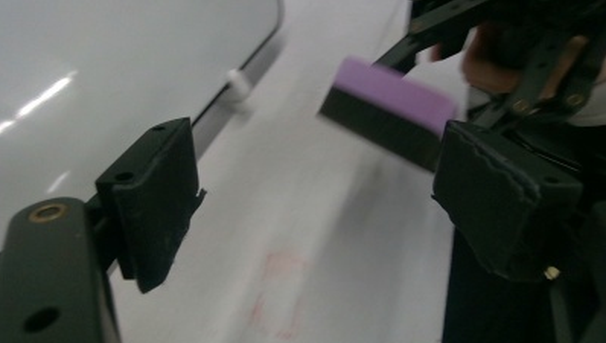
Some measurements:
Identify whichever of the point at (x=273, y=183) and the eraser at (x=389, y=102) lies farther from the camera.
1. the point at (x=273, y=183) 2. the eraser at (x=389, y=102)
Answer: 1
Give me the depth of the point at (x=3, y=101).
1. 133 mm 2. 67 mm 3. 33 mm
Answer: 1
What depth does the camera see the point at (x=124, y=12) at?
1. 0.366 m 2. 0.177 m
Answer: 2
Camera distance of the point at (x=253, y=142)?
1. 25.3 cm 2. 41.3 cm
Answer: 1
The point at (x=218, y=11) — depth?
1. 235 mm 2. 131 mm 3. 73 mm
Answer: 1
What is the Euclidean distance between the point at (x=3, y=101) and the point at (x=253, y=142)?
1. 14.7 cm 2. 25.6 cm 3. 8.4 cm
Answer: 1
